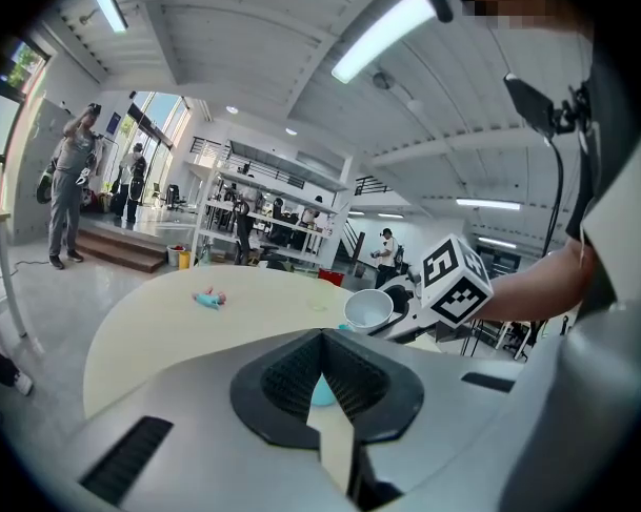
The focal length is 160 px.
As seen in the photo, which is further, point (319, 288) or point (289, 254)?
point (289, 254)

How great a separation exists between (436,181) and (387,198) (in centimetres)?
221.4

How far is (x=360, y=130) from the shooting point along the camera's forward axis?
86.35 inches

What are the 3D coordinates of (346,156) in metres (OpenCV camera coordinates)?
(0.511, -1.924, 2.727)

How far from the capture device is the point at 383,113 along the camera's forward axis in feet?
5.359

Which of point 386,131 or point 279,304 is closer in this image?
point 279,304

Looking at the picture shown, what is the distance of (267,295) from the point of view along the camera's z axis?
21.51 inches

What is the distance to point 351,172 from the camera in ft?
9.006

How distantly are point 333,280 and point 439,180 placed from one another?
9.872ft

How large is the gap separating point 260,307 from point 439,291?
459 millimetres

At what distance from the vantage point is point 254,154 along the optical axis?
1879mm

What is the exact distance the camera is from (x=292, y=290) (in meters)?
0.666

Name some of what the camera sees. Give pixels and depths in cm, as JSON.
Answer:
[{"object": "cup", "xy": [369, 309], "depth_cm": 26.6}]

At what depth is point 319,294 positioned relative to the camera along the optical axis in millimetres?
716

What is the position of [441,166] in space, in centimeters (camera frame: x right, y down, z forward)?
(219.0, -160.5, 222.7)

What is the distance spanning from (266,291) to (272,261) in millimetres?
1001

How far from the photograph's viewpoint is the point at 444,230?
4.145 meters
